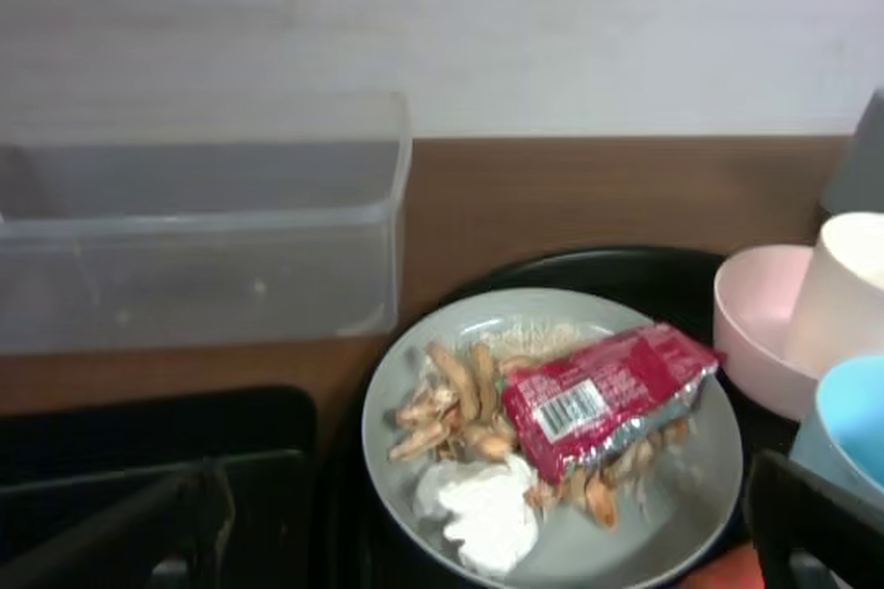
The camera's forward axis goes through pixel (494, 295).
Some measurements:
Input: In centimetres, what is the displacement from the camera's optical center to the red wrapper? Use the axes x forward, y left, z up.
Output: (24.7, -4.4, -4.9)
